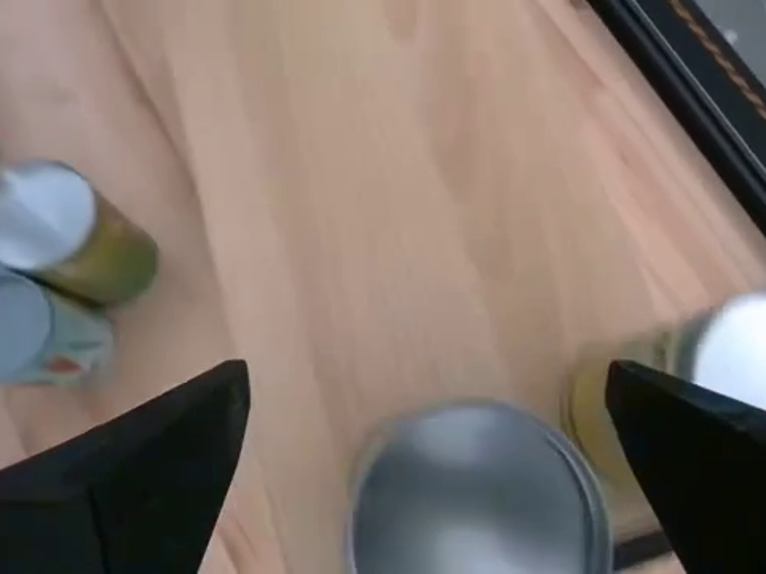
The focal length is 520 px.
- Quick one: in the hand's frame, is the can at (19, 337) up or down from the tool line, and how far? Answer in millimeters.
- Move the gripper 72 mm down.
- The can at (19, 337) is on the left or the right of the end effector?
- left
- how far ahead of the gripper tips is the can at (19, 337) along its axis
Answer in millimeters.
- Around 168 mm to go.
